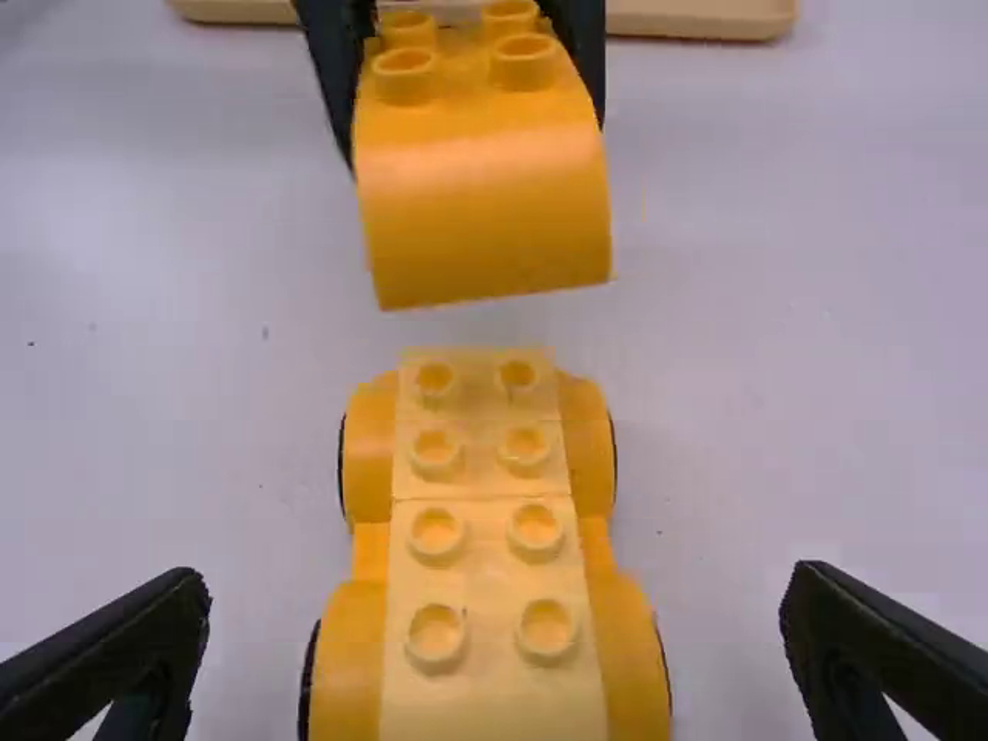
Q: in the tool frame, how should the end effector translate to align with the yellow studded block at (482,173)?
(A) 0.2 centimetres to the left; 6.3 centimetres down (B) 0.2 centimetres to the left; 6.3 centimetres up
B
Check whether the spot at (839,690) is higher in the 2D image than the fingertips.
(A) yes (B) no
B
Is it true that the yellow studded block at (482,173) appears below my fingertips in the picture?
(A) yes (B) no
B
